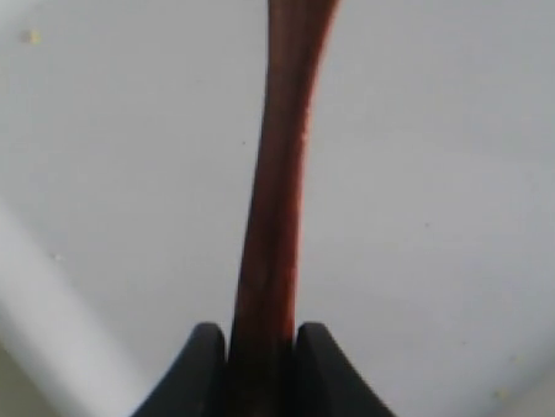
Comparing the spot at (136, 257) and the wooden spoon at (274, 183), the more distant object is the spot at (136, 257).
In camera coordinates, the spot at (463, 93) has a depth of 16.2 cm.
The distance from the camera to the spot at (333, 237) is 16.2 cm.
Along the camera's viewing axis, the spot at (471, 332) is 16.4 cm out.
